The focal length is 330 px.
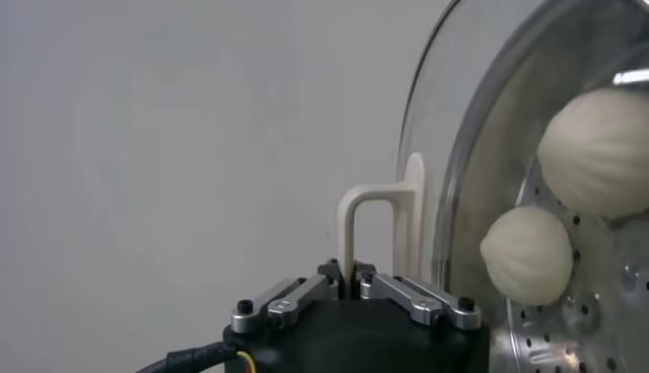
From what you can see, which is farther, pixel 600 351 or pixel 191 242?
pixel 191 242

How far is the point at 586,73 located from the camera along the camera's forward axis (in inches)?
9.43

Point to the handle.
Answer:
(346, 225)

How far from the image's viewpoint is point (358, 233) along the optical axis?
1.831 ft

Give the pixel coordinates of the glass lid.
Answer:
[436,122]

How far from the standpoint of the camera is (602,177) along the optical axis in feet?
0.60

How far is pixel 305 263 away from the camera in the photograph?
0.57 metres

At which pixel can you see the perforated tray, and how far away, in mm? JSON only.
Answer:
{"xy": [609, 315], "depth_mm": 206}

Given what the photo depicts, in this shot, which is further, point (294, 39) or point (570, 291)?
point (294, 39)

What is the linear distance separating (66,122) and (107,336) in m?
0.36

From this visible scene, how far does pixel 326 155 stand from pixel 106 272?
0.41 meters

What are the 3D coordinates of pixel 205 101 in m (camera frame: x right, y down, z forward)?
(-0.195, -0.140, 0.528)

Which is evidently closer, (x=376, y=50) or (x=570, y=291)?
(x=570, y=291)

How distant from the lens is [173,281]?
0.55 meters

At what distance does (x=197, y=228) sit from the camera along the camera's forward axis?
0.55 m

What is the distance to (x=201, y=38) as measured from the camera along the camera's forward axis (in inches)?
20.44

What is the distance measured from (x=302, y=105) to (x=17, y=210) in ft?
1.62

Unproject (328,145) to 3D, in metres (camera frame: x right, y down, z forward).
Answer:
(0.001, -0.071, 0.538)

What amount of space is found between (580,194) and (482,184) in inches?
4.40

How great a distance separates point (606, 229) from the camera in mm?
215
